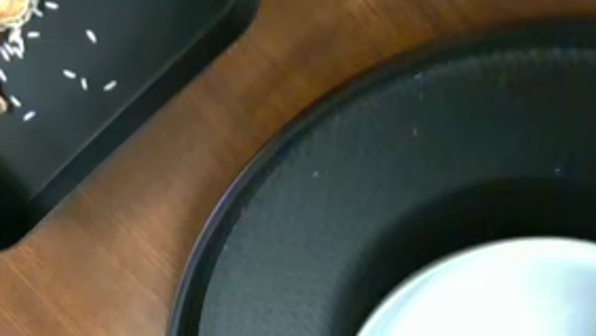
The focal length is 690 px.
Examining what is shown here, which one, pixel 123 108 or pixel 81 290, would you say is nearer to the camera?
pixel 123 108

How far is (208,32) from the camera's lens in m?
0.32

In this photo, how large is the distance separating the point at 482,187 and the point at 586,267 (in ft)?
0.21

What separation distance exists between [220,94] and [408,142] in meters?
0.09

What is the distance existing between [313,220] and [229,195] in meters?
0.04

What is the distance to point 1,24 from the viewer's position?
30.8cm

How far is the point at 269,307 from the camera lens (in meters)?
0.36

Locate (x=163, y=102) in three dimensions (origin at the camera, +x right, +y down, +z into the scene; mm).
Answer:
(-64, -31, 317)

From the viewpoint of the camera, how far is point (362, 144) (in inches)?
13.43

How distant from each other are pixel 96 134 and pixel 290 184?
9.9cm

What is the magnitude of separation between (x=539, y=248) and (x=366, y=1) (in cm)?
14.5

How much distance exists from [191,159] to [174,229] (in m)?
0.04

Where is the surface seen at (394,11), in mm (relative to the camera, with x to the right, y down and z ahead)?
(43, -73, 328)

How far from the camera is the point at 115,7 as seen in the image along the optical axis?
0.31 metres

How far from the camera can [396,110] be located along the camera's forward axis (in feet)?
1.11

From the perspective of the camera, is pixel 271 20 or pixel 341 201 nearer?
pixel 271 20

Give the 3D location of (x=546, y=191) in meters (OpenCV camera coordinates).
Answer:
(0.117, 0.011, 0.356)

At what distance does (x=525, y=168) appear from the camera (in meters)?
0.35

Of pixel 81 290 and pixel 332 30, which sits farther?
pixel 81 290

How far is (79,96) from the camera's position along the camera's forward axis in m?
0.32

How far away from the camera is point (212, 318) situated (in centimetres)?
36.1
